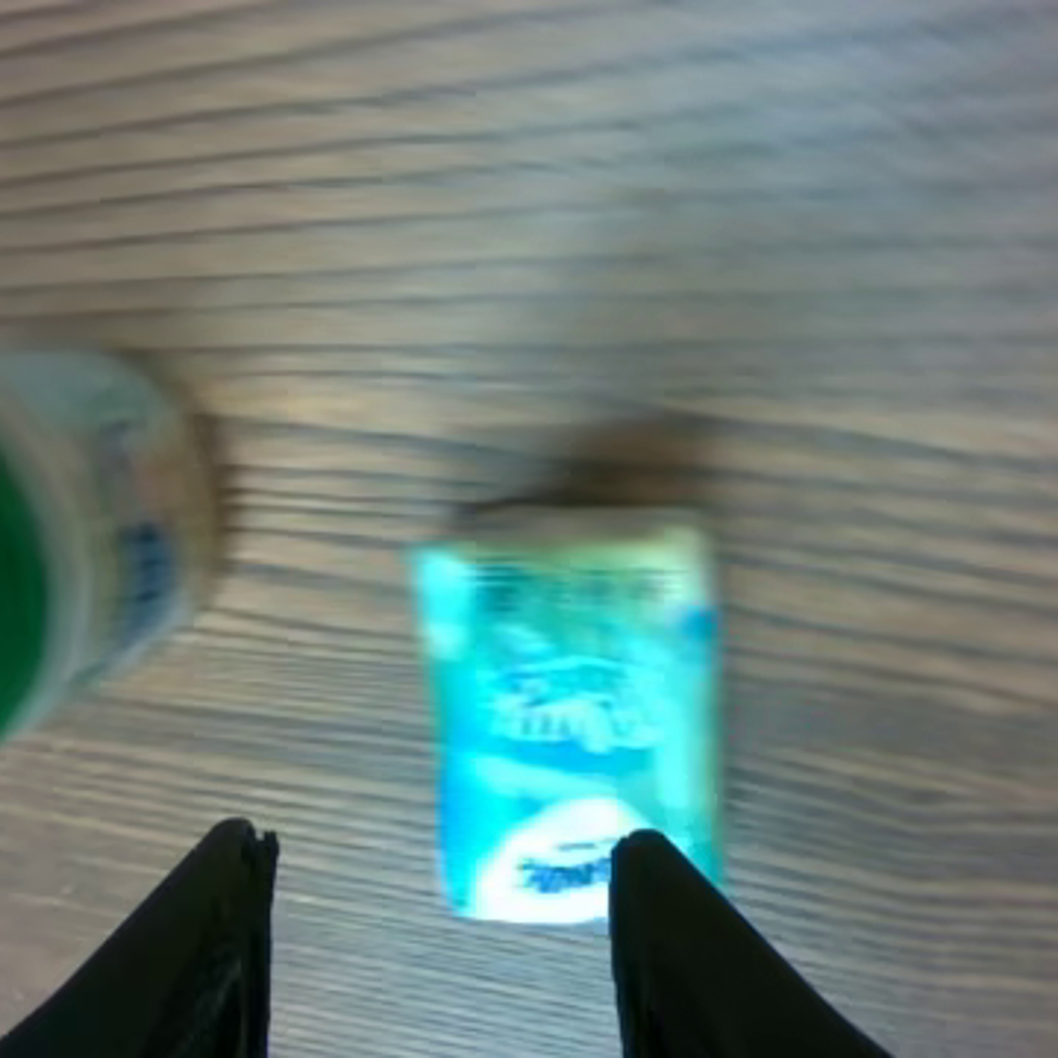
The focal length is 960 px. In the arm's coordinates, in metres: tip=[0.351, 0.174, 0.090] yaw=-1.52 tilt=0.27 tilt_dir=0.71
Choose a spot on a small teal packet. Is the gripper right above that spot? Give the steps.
Small teal packet: pixel (565, 592)
Where the gripper would land: (534, 651)
Offset right in the image ≈ 0.006 m
Offset up in the image ≈ 0.010 m
Image right, in the arm's axes = (cos(yaw), sin(yaw)) = (cos(-1.52), sin(-1.52)) = (0.051, -0.999)
Image up, in the arm's axes = (-sin(yaw), cos(yaw)) = (0.999, 0.051)
Move = offset right × image right + offset up × image up = 0.006 × (0.051, -0.999) + 0.010 × (0.999, 0.051) = (0.010, -0.005) m
New position = tip + move = (0.351, 0.174) + (0.010, -0.005) = (0.361, 0.169) m
Distance to move = √(0.010² + (-0.005)²) = 0.011 m
Lined up (within 0.02 m)? 0.011 < 0.02, so yes
